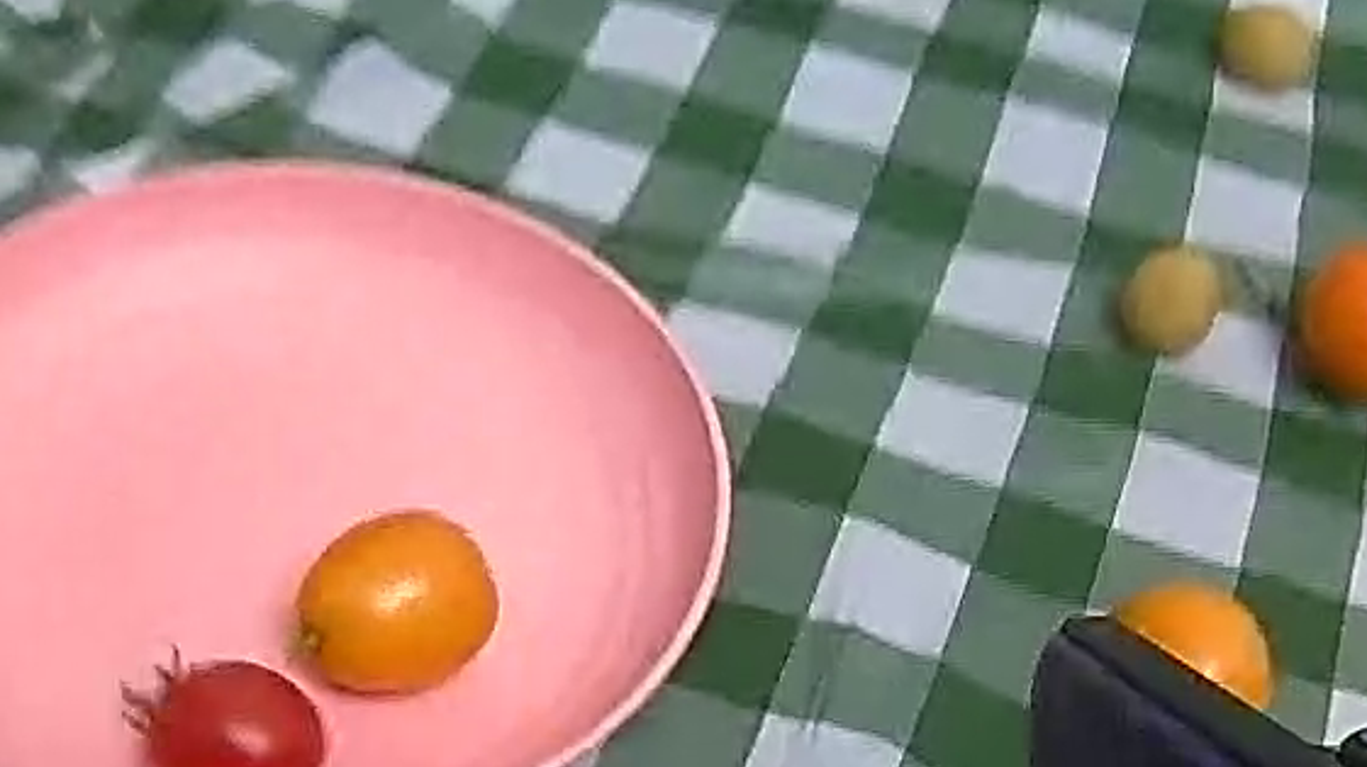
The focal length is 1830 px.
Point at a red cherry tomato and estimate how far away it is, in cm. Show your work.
Position in the image: (232, 736)
Edge pixels: (145, 735), (323, 742)
Span in pixels = √((323 − 145)² + (742 − 735)²) = 178 px
True span ≈ 3.4 cm
Distance from the camera = focal length × true span ÷ span in pixels = 1830 × 3.4 ÷ 178 = 35.0 cm
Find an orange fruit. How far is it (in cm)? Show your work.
Position in the image: (393, 605)
Edge pixels: (296, 601), (498, 601)
Span in pixels = 498 − 296 = 202 px
True span ≈ 4.0 cm
Distance from the camera = focal length × true span ÷ span in pixels = 1830 × 4.0 ÷ 202 = 36.2 cm
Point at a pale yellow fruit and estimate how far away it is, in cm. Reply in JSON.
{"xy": [1180, 295], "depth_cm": 44.4}
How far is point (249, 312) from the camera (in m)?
0.451
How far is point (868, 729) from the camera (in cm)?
36.1
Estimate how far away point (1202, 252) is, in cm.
45.4
